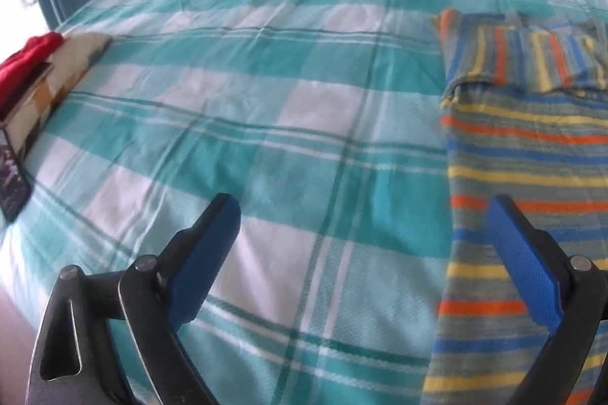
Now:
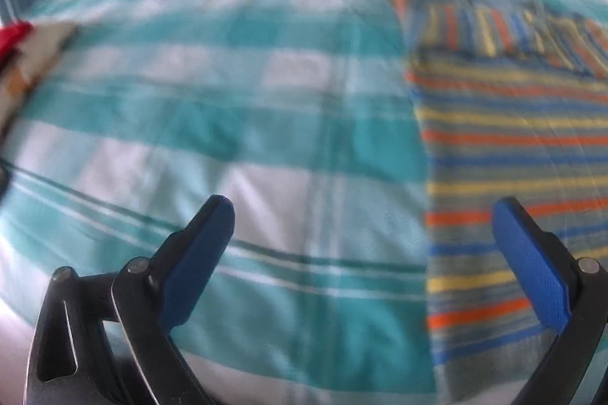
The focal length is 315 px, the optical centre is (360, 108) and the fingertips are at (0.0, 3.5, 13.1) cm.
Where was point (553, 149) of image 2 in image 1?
[606, 217]
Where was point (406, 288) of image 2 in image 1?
[401, 381]
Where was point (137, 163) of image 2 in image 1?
[140, 197]
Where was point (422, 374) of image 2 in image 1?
out of view
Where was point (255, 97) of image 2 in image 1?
[269, 134]
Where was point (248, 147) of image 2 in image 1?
[253, 197]
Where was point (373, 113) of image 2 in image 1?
[399, 163]
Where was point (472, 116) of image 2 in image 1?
[516, 172]
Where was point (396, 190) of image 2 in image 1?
[411, 267]
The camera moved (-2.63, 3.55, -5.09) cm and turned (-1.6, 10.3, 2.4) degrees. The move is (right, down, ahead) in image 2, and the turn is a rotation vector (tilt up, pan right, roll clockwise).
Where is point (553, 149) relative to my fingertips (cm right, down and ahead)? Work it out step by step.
Match in image 1: (606, 217)
Lens distortion: too large to triangulate
Estimated depth ≈ 28.1 cm
Right of the camera ≈ 20.1 cm
Down from the camera ≈ 4.3 cm
Offset = (right, down, depth) - fingertips = (20.1, 4.3, 28.1) - (0.0, 3.5, 13.1) = (20.1, 0.8, 15.0) cm
Between the fingers? no
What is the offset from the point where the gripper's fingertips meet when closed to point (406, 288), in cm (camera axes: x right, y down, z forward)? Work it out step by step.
Match in image 1: (401, 381)
Lens distortion: too large to triangulate
Estimated depth ≈ 19.7 cm
Right of the camera ≈ 3.3 cm
Down from the camera ≈ 12.8 cm
Offset = (right, down, depth) - fingertips = (3.3, 12.8, 19.7) - (0.0, 3.5, 13.1) = (3.3, 9.3, 6.6) cm
Between the fingers? no
